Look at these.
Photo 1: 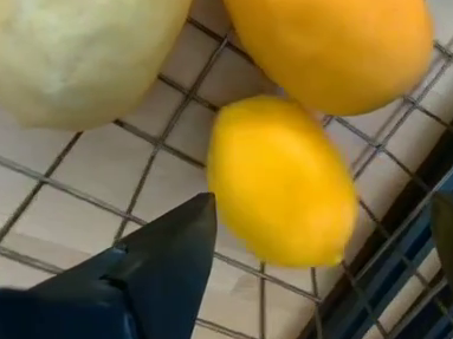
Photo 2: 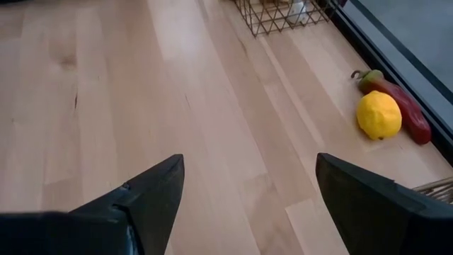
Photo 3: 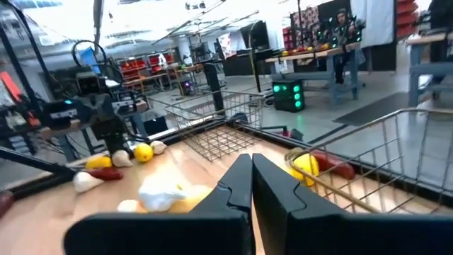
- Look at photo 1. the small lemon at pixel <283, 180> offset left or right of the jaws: Left: 1.1cm.
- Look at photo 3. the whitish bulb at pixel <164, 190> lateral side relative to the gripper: Left.
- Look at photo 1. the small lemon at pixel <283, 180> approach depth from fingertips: 1.8cm.
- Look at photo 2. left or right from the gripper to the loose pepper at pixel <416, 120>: Right.
